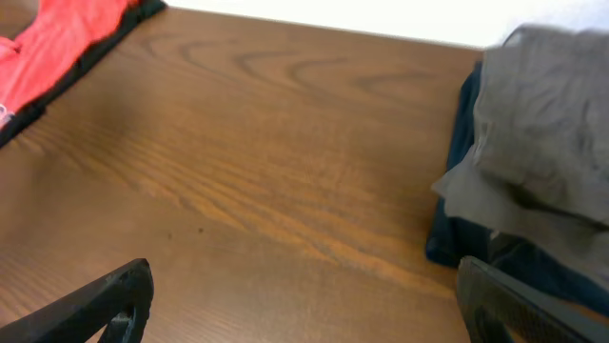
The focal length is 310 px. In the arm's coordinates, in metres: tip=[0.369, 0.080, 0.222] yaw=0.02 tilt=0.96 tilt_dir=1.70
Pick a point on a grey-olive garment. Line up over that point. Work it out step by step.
Grey-olive garment: at (542, 104)
Spot straight below the gripper: (337, 328)
Error right in the picture ≈ 0.214 m
Error up in the picture ≈ 0.193 m
Picture right, in the arm's axes = (cos(yaw), sin(yaw)) = (cos(0.02), sin(0.02)) = (1.000, 0.020)
Picture up, in the arm's axes = (-sin(yaw), cos(yaw)) = (-0.020, 1.000)
Move = error right · picture right + error up · picture up = 0.214 · (1.000, 0.020) + 0.193 · (-0.020, 1.000) = (0.210, 0.197) m
Goal = tip + move = (0.369, 0.080) + (0.210, 0.197) = (0.579, 0.277) m
Distance to move = √(0.210² + 0.197²) = 0.288 m
Already lined up (within 0.02 m)? 0.288 ≥ 0.02, so no
